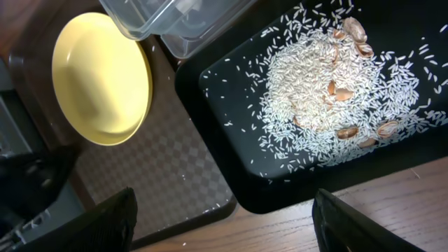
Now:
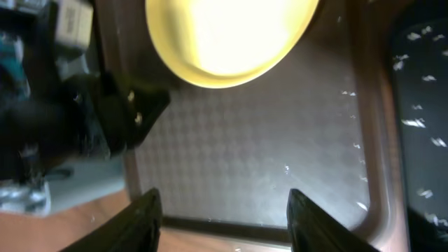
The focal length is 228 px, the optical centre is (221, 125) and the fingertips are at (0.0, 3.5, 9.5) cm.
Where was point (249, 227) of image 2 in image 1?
[182, 223]
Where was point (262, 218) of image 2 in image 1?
[186, 215]
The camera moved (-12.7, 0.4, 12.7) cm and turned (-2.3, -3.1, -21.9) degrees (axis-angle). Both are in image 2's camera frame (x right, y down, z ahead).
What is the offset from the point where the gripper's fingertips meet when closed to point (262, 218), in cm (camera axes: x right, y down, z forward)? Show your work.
In image 1: (186, 215)
Lens distortion: small
With the camera's turn undone = (186, 215) rotated by (2.3, 3.1, 21.9) degrees = (170, 187)
Shift in x = 170 − 262 = -92 px
Pixels from centre = 170 − 221 = -51 px
Depth = (focal length × move right − pixels from centre × move ahead) ÷ shift = (228 × (-12.7) − (-51) × 12.7) ÷ (-92) = (-2895.6 − (-647.7)) ÷ (-92) = -2247.9 ÷ (-92) = 24.4 cm
Right of the camera = (x − centre x) × depth ÷ focal length = (262 − 221) × 24.4 ÷ 228 = 4.4 cm
Down from the camera = (y − centre y) × depth ÷ focal length = (218 − 125) × 24.4 ÷ 228 = 10.0 cm
From the fingertips = (right, down, depth) − fingertips = (4.4, 10.0, 24.4) − (0.0, 3.5, 9.5) = (4.4, 6.5, 14.9) cm
Between the fingers? no
